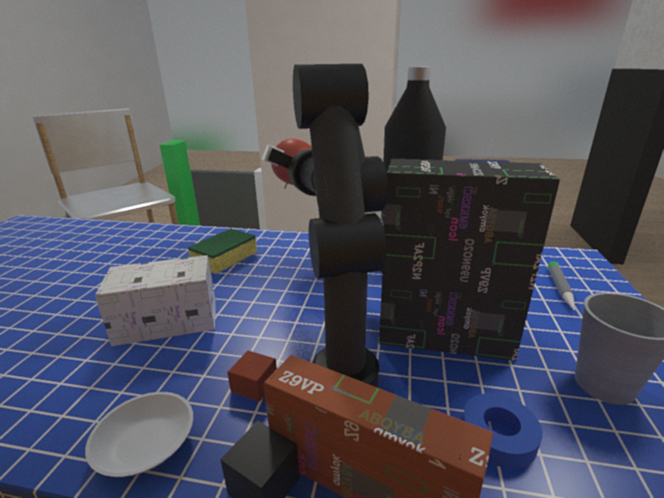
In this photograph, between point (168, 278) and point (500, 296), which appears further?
point (168, 278)

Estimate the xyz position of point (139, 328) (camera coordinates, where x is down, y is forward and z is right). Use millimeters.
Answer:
(99, 486, -242)

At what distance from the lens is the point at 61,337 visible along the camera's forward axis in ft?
1.658

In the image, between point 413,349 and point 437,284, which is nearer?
point 437,284

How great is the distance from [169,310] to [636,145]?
7.796 ft

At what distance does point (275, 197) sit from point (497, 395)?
4.561 feet

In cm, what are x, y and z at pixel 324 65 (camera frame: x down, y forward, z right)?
(-15.6, 32.9, -0.6)

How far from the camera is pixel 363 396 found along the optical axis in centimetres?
29.1

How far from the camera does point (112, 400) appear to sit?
408mm

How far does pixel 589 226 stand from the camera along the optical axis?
7.888ft

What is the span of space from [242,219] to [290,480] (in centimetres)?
239.4

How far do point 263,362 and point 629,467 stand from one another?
345 mm

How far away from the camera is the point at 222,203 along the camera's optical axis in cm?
258.5

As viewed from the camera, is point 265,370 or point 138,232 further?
point 138,232

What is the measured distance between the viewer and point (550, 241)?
2.470 metres

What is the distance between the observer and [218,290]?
0.606 meters

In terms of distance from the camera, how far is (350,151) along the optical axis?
332 mm
